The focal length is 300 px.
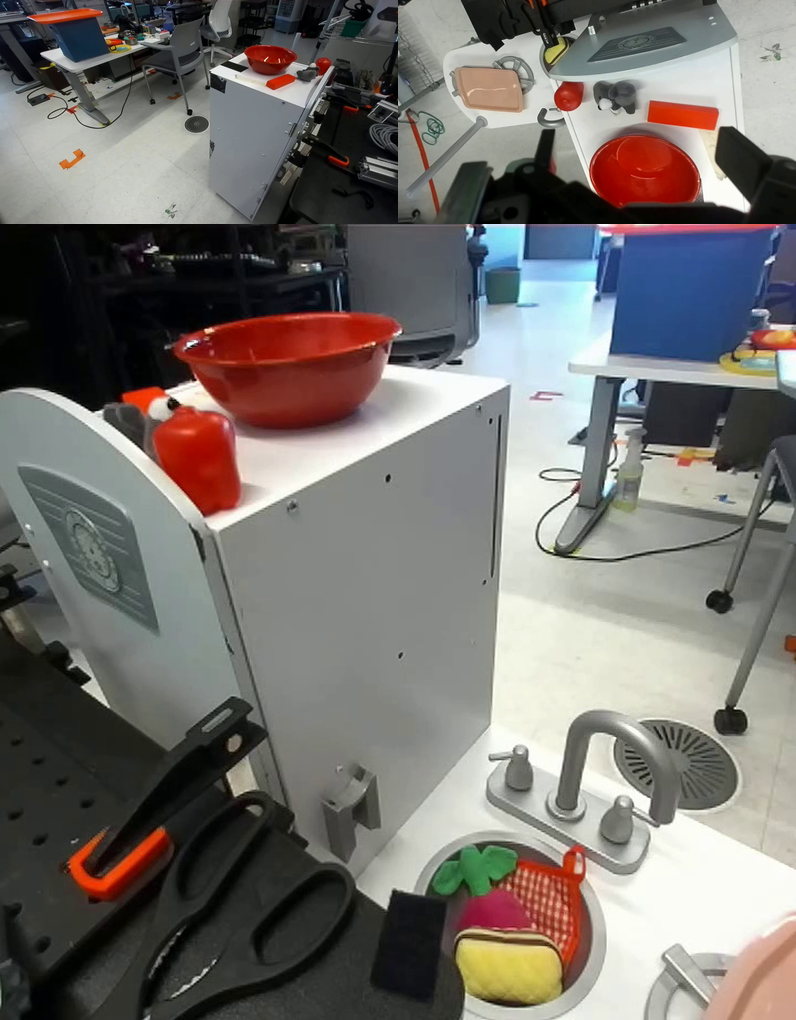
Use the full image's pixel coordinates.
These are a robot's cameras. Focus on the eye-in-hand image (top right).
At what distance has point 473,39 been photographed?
0.940 m

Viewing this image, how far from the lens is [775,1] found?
1.025 m

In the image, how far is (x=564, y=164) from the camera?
165.8cm

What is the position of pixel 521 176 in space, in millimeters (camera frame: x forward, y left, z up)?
(109, 28, -24)

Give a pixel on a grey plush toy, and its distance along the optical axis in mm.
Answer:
[623,92], 391 mm

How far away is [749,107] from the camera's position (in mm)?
1243

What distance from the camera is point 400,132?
6.186ft

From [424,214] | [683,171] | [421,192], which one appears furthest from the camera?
[424,214]

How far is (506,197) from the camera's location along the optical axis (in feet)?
0.361

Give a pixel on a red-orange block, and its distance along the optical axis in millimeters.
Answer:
(683, 115), 412 millimeters

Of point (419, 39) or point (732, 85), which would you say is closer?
point (732, 85)

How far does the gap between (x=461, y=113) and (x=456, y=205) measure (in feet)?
5.760

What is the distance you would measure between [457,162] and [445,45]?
814 mm

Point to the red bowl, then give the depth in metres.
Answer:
[645,170], 0.495 metres

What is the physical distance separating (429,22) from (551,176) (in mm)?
1594

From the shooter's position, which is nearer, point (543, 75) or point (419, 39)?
point (543, 75)

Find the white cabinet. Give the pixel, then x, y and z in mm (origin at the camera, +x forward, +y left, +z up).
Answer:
(601, 127), at (468, -7, -25)

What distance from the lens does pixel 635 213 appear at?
9.1 centimetres

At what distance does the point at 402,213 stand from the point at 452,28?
1.814 meters

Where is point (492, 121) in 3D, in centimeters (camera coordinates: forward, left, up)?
(102.2, 36.9, -3.3)

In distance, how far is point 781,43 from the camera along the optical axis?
109.1 cm
